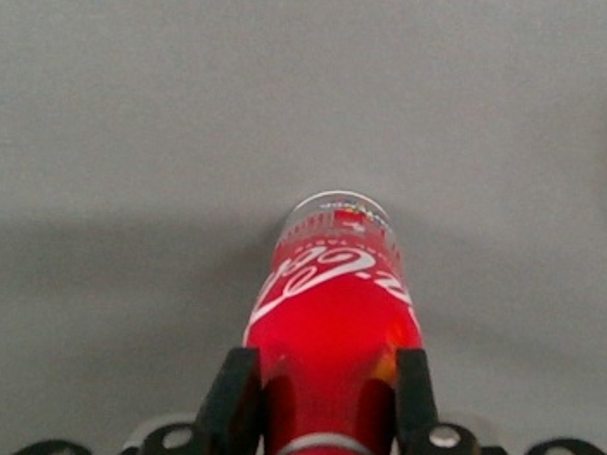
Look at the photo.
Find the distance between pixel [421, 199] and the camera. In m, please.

Approx. 0.284 m.

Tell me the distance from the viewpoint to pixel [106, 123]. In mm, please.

Approx. 280 mm.

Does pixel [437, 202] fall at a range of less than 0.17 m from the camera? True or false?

False.

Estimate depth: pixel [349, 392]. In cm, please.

Approx. 13.6 cm.

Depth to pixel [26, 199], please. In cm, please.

Approx. 29.0 cm.

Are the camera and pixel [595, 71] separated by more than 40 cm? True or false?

False.

